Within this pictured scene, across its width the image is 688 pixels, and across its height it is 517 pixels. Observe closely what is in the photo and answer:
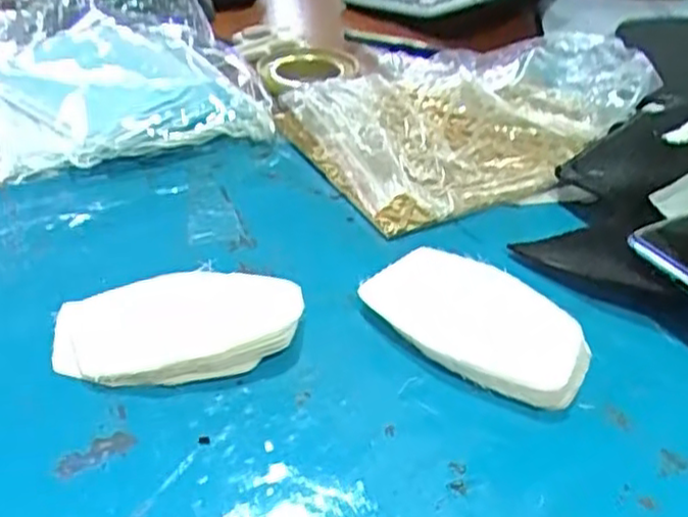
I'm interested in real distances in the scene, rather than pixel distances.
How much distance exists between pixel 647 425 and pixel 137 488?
0.191m

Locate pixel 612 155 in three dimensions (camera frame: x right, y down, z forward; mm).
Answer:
(149, -57, 404)

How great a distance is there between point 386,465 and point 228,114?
0.885 feet

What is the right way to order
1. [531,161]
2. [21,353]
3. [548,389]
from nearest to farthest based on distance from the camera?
1. [548,389]
2. [21,353]
3. [531,161]

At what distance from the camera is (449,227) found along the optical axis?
387 millimetres

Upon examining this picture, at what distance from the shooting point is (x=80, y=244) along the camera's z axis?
373 mm

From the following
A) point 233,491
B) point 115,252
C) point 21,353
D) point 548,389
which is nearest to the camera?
point 233,491

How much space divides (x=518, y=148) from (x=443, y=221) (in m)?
0.098

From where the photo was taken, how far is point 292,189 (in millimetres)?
428

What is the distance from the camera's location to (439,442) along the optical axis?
27.2 centimetres

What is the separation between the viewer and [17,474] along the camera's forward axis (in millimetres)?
259

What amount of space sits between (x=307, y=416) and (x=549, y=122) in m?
0.293

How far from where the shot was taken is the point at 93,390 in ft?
0.955

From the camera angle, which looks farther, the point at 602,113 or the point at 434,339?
the point at 602,113

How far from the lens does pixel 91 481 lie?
0.846ft

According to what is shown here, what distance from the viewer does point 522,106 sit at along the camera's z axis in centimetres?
49.3

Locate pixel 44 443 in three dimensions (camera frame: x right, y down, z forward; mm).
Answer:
(-110, 68, 268)

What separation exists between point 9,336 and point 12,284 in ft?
0.125

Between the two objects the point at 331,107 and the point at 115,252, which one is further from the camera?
the point at 331,107

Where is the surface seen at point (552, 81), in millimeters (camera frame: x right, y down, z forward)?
(149, -127, 521)

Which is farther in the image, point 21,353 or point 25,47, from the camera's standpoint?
point 25,47

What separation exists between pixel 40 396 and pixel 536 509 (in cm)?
19.3

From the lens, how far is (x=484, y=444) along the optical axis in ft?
0.888
